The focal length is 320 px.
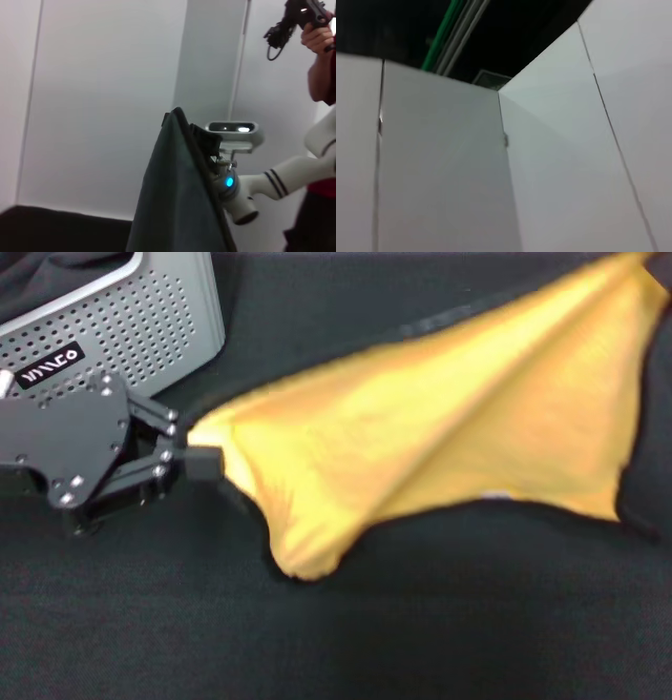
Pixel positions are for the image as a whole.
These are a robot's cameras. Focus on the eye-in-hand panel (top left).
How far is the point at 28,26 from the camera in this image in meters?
0.770

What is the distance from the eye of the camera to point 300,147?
1.022 m

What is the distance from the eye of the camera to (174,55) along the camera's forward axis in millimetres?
879

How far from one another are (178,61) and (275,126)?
37.0cm

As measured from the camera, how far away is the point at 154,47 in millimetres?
865

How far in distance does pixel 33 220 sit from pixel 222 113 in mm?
592

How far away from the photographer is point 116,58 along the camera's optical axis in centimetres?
84.9

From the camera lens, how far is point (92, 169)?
871 millimetres

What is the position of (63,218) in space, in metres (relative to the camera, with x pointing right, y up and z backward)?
(-0.265, -0.241, -0.850)

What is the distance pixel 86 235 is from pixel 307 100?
75.7 centimetres

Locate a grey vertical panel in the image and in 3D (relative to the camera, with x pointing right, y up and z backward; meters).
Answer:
(210, 63), at (0.132, 0.185, -0.924)

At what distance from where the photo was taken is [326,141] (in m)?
0.772

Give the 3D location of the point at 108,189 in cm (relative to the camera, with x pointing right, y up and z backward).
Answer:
(-15.5, -17.1, -88.5)

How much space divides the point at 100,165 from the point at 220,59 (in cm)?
45.5

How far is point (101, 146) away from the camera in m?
0.868
